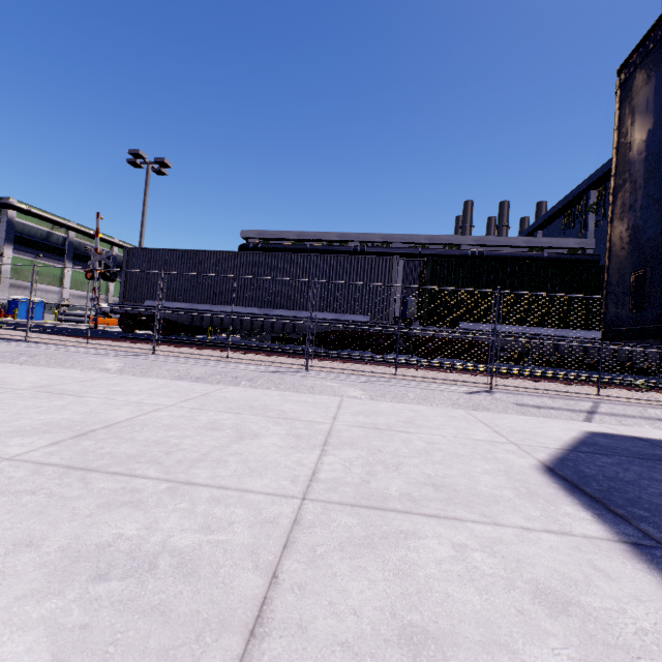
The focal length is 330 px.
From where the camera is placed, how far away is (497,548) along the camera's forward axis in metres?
1.12

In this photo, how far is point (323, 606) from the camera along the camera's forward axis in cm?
82

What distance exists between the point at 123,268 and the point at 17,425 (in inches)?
615

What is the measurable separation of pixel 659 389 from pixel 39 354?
1380 centimetres

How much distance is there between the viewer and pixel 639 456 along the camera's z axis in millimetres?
2408

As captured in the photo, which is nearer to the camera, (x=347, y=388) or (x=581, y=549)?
(x=581, y=549)

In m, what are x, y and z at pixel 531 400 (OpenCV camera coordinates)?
(4.09, 1.43, 6.77)

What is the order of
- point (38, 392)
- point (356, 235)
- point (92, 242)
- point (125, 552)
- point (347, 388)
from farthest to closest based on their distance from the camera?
point (92, 242) > point (356, 235) > point (347, 388) > point (38, 392) > point (125, 552)

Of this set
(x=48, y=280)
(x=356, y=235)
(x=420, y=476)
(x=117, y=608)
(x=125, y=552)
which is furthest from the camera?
(x=48, y=280)

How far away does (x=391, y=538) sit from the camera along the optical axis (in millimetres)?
1134

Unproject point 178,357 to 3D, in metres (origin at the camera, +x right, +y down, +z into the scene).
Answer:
(-4.05, 0.70, 8.78)

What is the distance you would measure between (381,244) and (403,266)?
9032 mm

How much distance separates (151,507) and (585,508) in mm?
1829

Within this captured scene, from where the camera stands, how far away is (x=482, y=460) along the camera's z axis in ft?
6.64

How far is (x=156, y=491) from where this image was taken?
1.32 metres

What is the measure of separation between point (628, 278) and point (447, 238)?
2813 cm

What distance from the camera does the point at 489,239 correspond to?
2848cm

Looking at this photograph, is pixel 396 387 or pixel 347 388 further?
pixel 396 387

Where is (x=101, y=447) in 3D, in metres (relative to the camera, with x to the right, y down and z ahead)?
(-1.20, 0.61, 1.73)

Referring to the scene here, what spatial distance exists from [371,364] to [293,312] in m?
5.61

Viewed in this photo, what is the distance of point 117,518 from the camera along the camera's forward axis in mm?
1113

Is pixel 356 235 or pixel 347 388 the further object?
pixel 356 235

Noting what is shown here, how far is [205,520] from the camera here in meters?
1.14
